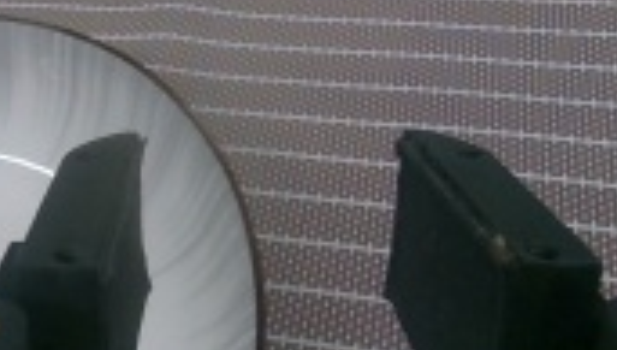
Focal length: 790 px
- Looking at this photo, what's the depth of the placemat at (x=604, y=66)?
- 224 mm.
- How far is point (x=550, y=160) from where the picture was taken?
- 207 mm.
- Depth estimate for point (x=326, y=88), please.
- 225 mm.
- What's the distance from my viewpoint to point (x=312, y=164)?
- 210 mm.
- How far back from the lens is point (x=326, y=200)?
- 203 mm.
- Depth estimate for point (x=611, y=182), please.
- 203 mm.
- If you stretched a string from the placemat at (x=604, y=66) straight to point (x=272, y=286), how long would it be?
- 110 mm.
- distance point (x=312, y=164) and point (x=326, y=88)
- 27 mm.
